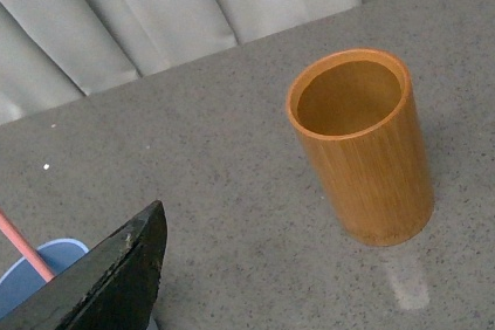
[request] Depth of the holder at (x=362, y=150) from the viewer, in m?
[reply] approximately 0.283m
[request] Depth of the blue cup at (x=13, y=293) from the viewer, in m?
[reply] approximately 0.302m
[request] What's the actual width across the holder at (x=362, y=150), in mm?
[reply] approximately 76mm
